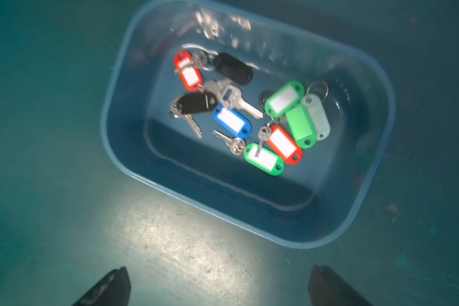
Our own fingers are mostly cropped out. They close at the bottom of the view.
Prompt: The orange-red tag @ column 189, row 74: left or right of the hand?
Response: left

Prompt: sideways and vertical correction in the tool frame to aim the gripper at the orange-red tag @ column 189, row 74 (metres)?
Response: 0.036 metres to the left, then 0.068 metres up

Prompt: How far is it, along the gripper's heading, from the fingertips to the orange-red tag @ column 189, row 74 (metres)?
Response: 0.207 metres

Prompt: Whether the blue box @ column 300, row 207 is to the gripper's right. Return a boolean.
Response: true

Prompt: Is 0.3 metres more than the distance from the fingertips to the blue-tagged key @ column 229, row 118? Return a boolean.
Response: true

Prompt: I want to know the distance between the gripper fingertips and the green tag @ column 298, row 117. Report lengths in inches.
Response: 7.7 inches

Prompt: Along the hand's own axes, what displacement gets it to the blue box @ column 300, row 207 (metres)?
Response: 0.092 metres to the right, then 0.058 metres down, then 0.135 metres forward

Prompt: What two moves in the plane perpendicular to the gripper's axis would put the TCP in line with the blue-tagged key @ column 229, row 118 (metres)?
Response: 0.011 metres to the right, then 0.025 metres up

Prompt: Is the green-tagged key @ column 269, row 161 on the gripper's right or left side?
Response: right

